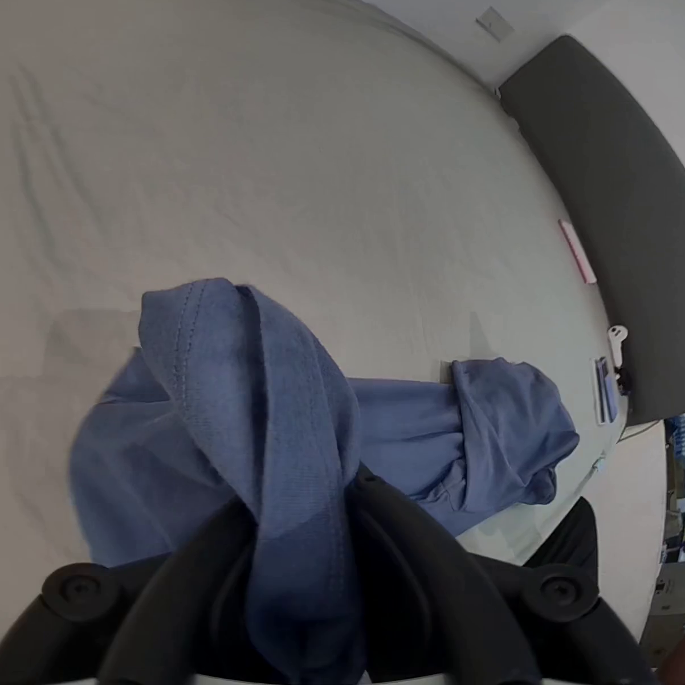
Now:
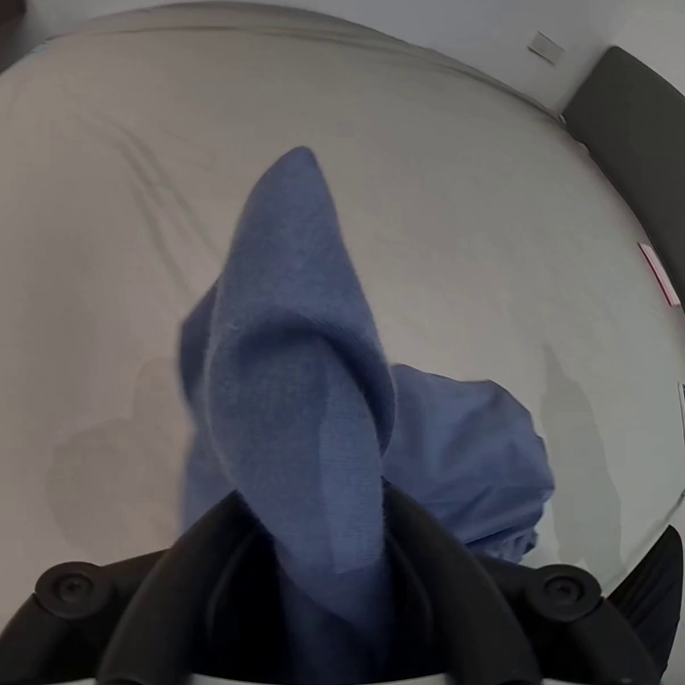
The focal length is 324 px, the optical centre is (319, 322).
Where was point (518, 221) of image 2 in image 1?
[433, 177]
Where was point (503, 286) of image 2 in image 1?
[407, 240]
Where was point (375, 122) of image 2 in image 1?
[290, 62]
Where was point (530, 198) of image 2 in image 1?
[450, 157]
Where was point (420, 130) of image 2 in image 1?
[339, 76]
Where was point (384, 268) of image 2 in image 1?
[270, 209]
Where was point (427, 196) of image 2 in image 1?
[332, 140]
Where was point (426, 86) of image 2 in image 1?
[357, 38]
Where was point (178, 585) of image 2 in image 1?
on the gripper
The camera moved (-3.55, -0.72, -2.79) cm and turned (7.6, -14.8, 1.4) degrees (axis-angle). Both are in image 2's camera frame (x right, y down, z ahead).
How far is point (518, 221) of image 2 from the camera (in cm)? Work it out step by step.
In image 1: (433, 177)
Lens distortion: too large to triangulate
Estimated depth ≈ 41.2 cm
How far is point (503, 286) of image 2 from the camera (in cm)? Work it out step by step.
In image 1: (407, 240)
Lens distortion: too large to triangulate
Estimated depth ≈ 33.4 cm
